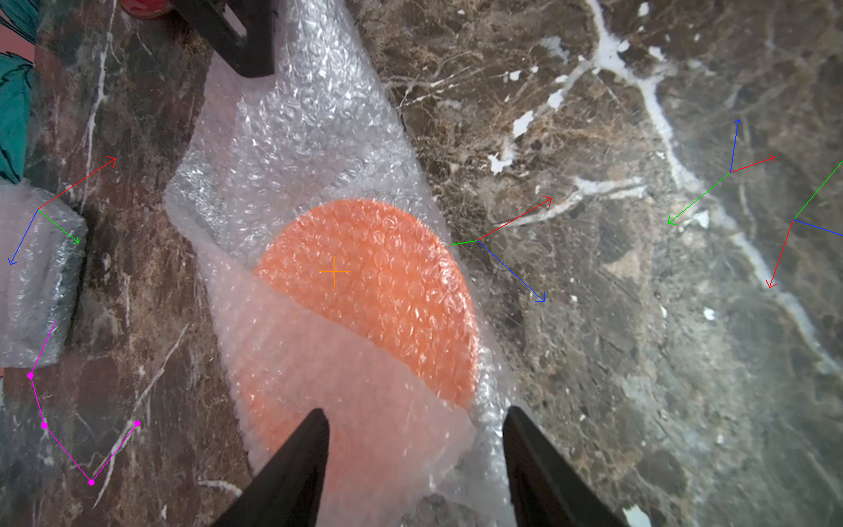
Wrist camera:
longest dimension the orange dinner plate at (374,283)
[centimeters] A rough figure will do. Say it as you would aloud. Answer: twelve centimetres
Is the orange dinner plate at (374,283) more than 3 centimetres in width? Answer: yes
